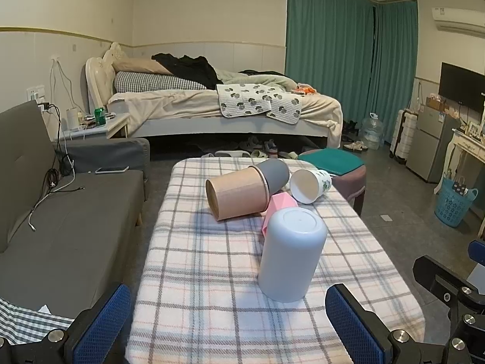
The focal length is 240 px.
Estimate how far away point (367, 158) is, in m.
2.31
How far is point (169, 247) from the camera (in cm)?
35.9
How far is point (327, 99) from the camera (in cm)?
177.6
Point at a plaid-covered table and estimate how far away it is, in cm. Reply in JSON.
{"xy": [221, 300], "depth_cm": 28.2}
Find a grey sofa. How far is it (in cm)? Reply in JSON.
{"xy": [40, 215], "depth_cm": 74.9}
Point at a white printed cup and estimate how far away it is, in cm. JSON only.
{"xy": [310, 186], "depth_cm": 46.0}
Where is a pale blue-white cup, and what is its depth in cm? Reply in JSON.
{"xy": [290, 253], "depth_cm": 24.2}
